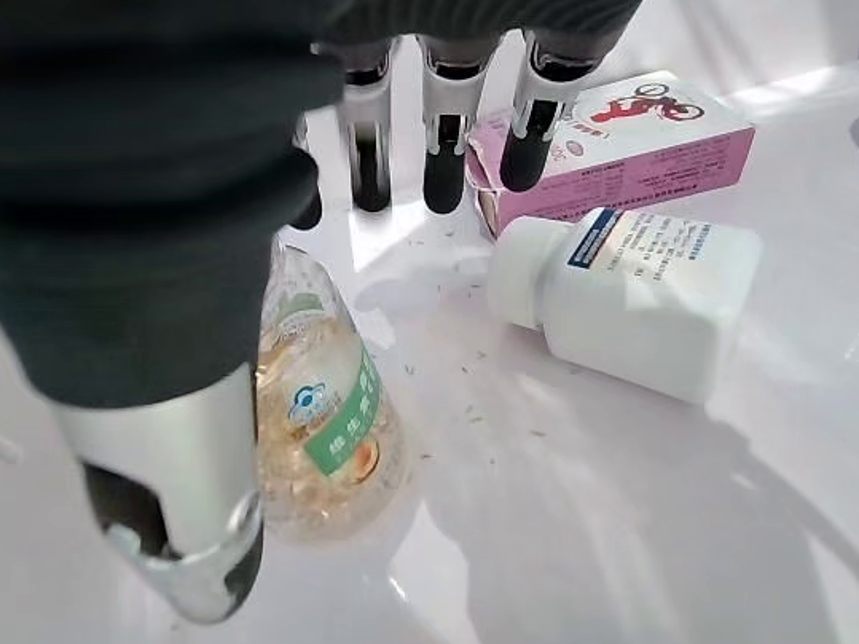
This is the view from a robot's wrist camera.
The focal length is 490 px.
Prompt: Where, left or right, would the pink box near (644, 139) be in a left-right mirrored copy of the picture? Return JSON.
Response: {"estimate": "left"}

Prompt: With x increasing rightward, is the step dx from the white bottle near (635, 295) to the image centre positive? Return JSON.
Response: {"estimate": "no"}

